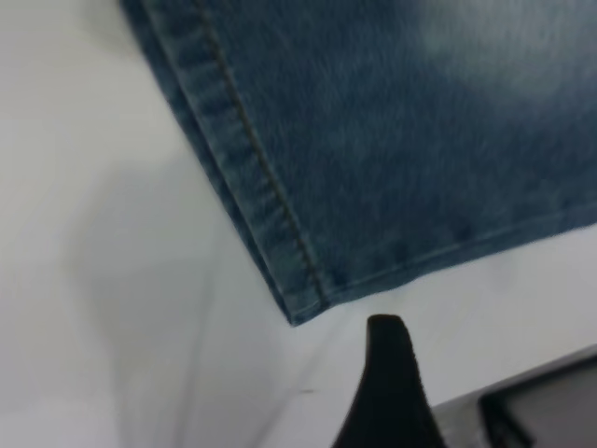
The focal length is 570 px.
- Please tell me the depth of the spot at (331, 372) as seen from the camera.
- About 27.7 cm.
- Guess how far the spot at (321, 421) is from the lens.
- About 28.2 cm.
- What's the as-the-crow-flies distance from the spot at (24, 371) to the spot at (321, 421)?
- About 13.7 cm.
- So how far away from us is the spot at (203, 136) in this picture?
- About 23.3 cm.
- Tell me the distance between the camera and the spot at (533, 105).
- About 25.6 cm.
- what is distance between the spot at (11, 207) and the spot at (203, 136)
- About 8.2 cm.
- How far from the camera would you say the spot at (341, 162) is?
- About 24.5 cm.
